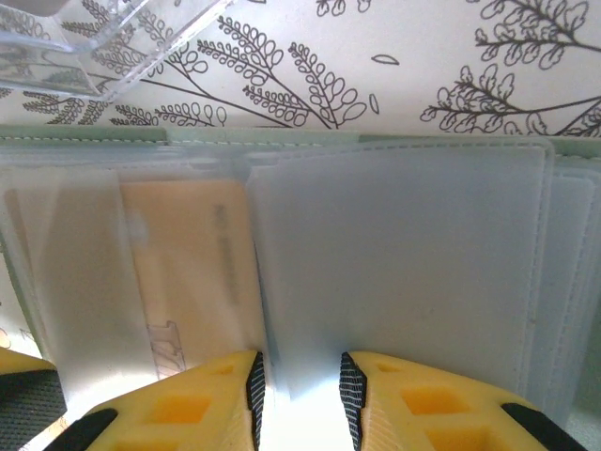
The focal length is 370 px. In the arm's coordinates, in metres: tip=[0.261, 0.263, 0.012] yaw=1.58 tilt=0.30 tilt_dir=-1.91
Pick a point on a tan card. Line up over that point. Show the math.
Tan card: pixel (188, 254)
Spot straight below the gripper: (307, 365)
Offset right in the picture ~ -0.026 m
Offset up in the picture ~ 0.031 m
Picture right, in the arm's axes = (cos(yaw), sin(yaw)) = (cos(1.58), sin(1.58)) = (-0.009, 1.000)
Picture up, in the arm's axes = (-sin(yaw), cos(yaw)) = (-1.000, -0.009)
Move = offset right * picture right + offset up * picture up = -0.026 * (-0.009, 1.000) + 0.031 * (-1.000, -0.009) = (-0.031, -0.026) m
Target = tip + move = (0.261, 0.263) + (-0.031, -0.026) = (0.230, 0.237) m
Length of the move = sqrt((-0.031)**2 + (-0.026)**2) = 0.040 m
Lined up before the move (within 0.02 m)? 0.040 >= 0.02, so no
